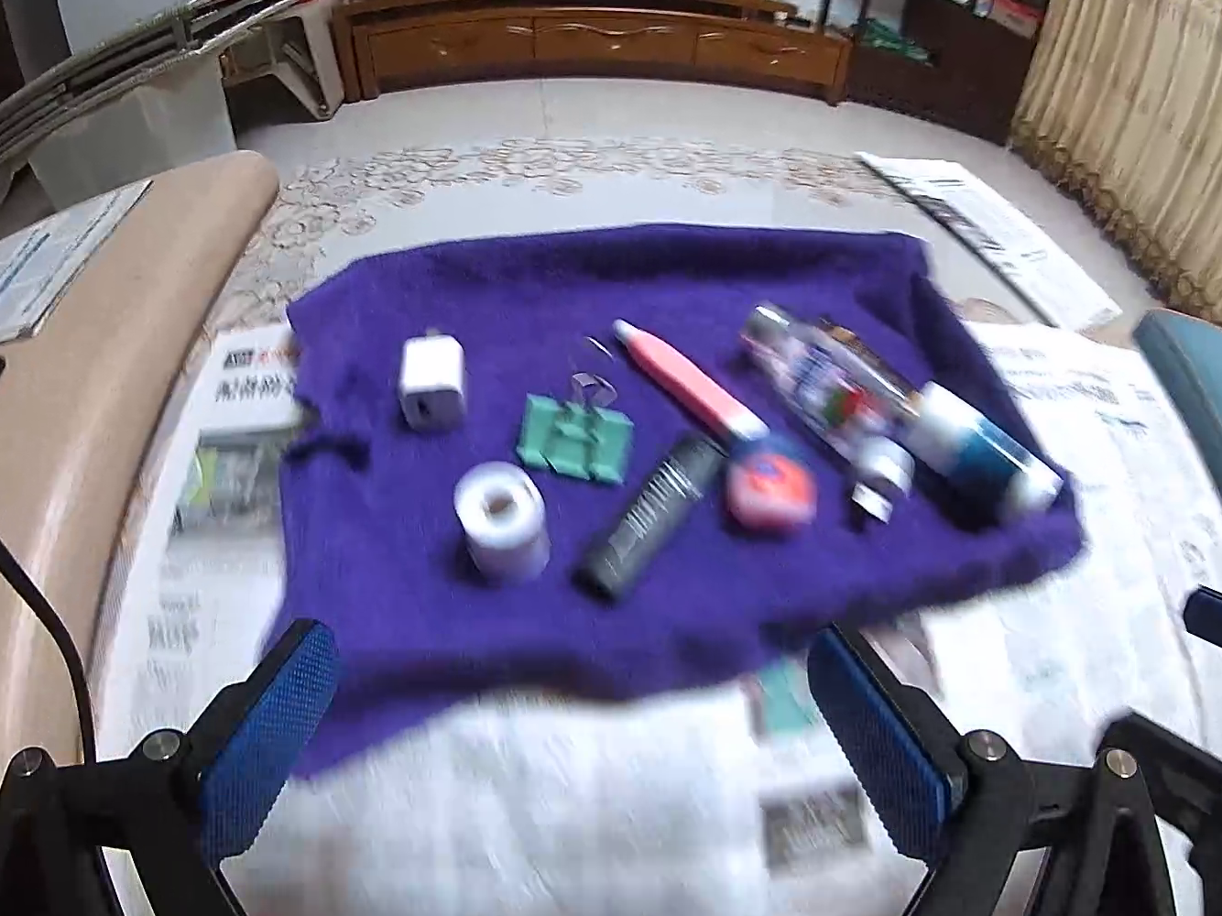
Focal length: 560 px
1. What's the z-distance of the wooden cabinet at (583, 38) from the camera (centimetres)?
Maybe 149.6 centimetres.
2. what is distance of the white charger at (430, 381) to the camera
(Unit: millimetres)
That's 226 millimetres.
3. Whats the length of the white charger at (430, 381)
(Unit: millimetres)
It's 42 millimetres long.
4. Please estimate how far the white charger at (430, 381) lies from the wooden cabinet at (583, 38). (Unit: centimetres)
Around 189.6 centimetres, point to point.
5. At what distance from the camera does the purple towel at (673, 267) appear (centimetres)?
Close to 29.3 centimetres.
